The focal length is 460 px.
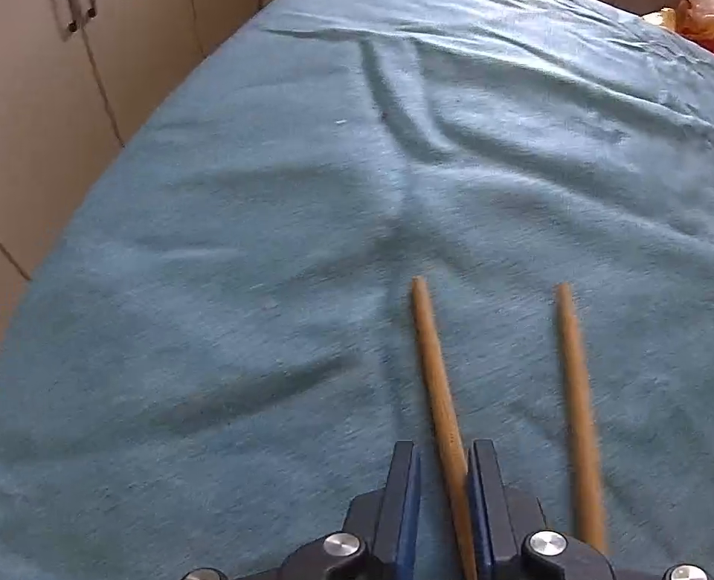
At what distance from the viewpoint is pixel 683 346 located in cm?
14.6

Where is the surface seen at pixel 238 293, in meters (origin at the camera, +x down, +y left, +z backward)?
(0.001, 0.041, -0.154)

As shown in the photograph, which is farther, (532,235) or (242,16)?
(242,16)

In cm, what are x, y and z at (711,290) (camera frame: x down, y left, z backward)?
(-0.4, -15.8, -16.1)

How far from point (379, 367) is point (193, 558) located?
0.082m

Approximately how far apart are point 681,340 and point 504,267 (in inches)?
3.14

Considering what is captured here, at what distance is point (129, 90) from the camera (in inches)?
36.21

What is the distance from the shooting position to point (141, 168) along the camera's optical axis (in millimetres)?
187

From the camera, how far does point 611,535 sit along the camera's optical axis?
0.111 meters

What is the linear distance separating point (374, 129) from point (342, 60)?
6.7 cm

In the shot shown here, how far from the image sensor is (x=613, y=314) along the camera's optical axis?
0.153 m

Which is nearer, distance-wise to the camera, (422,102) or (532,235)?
(532,235)

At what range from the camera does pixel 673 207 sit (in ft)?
0.614

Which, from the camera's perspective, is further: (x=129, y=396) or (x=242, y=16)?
(x=242, y=16)

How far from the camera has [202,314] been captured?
0.150m

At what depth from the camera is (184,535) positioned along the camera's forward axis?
0.368ft

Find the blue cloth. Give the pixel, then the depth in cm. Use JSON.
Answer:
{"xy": [224, 286], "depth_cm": 15.6}

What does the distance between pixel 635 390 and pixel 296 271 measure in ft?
0.419
